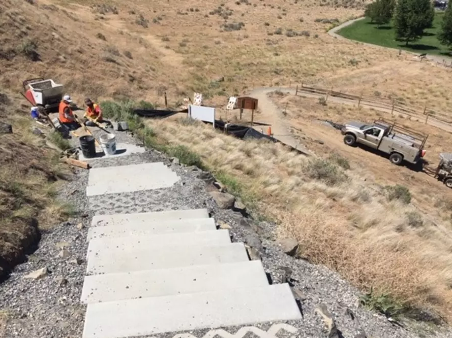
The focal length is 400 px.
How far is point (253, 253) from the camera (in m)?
7.14
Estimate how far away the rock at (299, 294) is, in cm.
623.4
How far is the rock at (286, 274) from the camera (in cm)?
677.0
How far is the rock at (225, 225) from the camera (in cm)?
814.8
